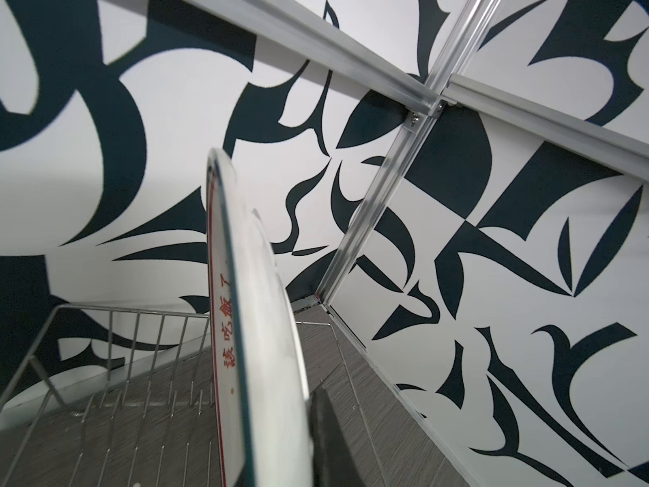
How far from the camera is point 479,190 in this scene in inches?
17.81

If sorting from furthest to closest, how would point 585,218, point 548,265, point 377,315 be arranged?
point 377,315, point 548,265, point 585,218

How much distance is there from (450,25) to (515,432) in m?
0.585

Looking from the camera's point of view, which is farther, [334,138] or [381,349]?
[381,349]

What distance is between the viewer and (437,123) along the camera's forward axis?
0.480m

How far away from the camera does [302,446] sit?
0.063m

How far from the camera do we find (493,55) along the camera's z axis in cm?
42.4

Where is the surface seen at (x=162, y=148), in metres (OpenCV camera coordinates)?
(-0.153, -0.084, 0.245)

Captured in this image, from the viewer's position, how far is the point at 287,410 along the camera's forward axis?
0.206 ft

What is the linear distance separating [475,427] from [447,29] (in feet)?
1.959

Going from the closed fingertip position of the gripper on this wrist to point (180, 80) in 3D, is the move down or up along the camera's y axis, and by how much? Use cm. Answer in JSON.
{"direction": "up", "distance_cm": 18.2}

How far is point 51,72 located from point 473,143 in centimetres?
50.3

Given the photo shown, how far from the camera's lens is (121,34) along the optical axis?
0.182 meters

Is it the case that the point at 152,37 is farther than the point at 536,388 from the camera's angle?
No

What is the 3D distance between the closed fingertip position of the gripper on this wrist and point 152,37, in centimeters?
25.2

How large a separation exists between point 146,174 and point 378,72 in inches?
10.81

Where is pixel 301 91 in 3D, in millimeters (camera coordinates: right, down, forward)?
(-27, -163, 313)

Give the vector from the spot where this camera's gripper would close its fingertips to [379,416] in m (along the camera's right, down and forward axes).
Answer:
(0.098, 0.217, 0.365)

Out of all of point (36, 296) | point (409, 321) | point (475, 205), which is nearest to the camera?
point (36, 296)

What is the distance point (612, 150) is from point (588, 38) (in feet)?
0.441

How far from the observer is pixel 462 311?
0.487 meters

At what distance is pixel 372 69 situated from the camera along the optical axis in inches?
12.51

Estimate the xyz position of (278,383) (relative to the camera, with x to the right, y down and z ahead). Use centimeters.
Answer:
(-1.1, 3.1, 6.4)

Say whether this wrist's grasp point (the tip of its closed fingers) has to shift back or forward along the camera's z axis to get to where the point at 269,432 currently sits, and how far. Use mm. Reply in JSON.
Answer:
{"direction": "back", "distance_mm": 36}

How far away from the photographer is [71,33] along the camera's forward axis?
0.165 meters

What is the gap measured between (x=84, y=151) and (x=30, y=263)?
11.1cm

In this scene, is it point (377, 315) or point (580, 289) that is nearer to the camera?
point (580, 289)
